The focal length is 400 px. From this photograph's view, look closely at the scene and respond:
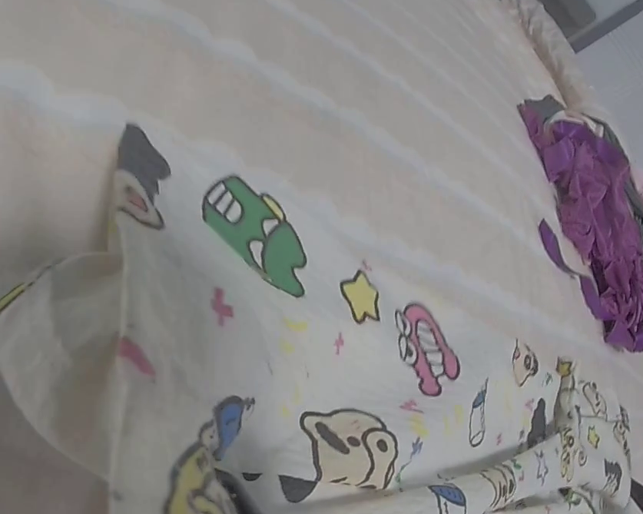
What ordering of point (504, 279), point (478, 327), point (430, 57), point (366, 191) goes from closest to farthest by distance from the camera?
point (366, 191), point (478, 327), point (504, 279), point (430, 57)

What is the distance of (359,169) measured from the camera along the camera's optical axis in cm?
23.1

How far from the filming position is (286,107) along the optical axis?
206 mm

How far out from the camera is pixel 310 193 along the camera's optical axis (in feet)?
0.641

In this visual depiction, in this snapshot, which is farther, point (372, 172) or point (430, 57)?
point (430, 57)

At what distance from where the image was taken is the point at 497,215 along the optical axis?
0.359m

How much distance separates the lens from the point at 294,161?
0.640ft

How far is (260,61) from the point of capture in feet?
0.680

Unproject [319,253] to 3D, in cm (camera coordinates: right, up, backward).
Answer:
(0.0, 0.2, -16.3)

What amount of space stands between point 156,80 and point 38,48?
52mm

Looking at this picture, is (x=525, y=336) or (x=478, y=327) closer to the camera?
(x=478, y=327)

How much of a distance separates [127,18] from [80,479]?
192mm

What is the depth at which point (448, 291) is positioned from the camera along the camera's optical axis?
25.5 cm

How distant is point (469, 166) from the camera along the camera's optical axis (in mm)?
352

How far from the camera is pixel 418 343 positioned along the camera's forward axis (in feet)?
0.634

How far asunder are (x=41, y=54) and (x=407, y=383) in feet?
0.682

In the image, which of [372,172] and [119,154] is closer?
[119,154]

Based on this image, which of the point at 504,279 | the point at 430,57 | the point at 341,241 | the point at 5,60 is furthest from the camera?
the point at 430,57

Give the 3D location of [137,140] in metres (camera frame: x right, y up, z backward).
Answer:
(-0.067, 0.045, -0.137)

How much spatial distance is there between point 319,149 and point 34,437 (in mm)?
185

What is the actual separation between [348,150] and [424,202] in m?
0.070

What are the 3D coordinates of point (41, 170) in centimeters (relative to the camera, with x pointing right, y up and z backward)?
(-9.0, 3.0, -10.8)

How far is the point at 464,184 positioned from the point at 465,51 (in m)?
0.299
